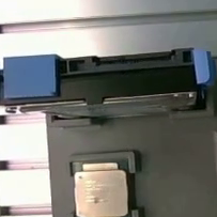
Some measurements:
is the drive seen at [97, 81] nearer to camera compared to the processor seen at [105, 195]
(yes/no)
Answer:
Yes.
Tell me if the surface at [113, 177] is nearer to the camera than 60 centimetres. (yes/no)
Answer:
Yes.
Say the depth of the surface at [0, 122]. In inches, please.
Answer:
Roughly 15.4 inches.
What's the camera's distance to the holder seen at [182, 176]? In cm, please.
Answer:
Roughly 34.5 centimetres.
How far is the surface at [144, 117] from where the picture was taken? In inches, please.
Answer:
Roughly 13.9 inches.
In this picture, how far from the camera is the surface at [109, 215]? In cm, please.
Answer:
Roughly 34.1 centimetres.
